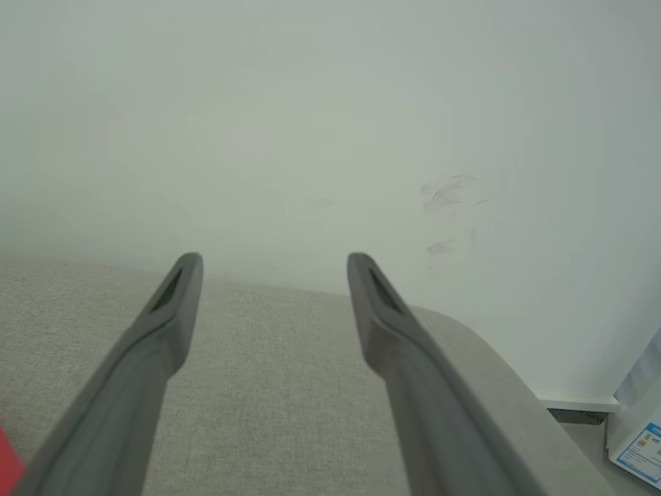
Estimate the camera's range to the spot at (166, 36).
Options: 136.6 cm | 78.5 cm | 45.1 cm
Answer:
45.1 cm
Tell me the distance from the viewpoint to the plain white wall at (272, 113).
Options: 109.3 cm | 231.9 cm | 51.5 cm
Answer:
51.5 cm
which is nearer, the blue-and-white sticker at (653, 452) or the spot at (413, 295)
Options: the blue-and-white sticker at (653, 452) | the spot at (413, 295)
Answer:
the spot at (413, 295)
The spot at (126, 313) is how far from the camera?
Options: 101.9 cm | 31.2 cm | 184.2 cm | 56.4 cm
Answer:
31.2 cm
